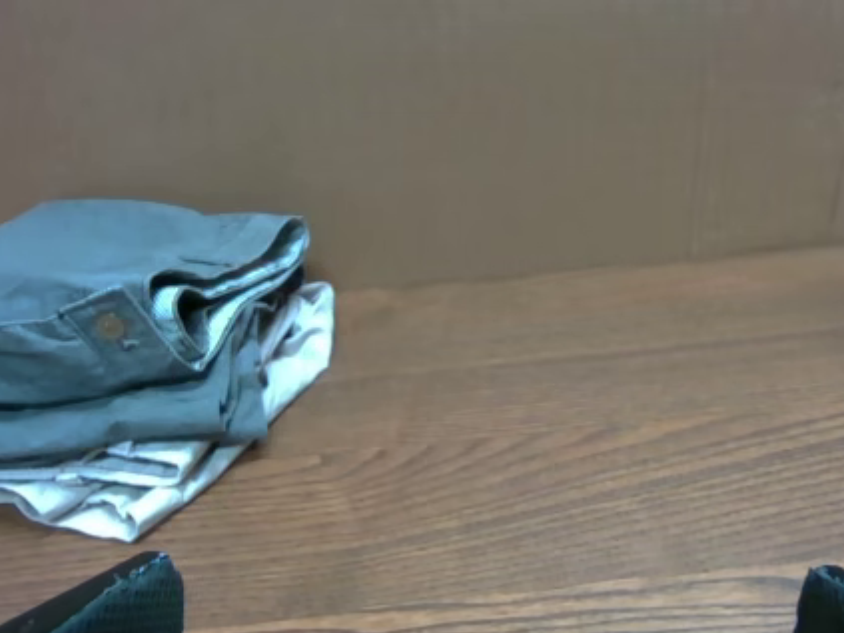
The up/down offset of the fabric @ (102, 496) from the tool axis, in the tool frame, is 0.150 meters down.
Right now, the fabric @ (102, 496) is 0.338 meters from the gripper tips.
